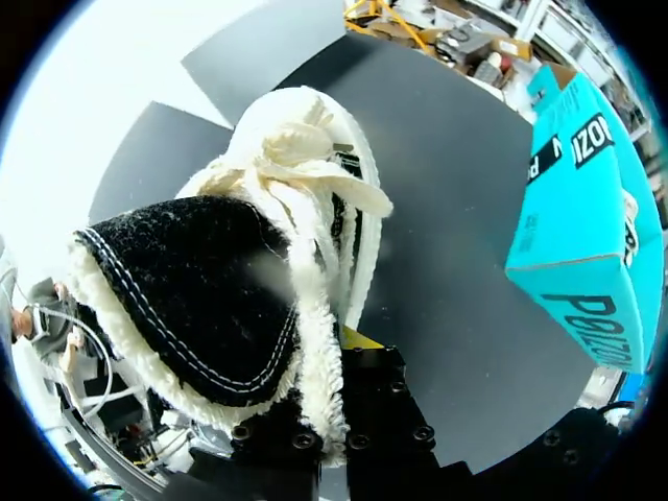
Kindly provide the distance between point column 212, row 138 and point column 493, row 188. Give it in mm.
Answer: 382
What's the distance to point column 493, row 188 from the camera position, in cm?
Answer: 21
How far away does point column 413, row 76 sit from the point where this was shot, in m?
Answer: 0.24
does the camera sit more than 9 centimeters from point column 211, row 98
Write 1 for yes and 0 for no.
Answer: 1
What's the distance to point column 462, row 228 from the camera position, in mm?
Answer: 205
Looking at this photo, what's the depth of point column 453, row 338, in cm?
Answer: 19
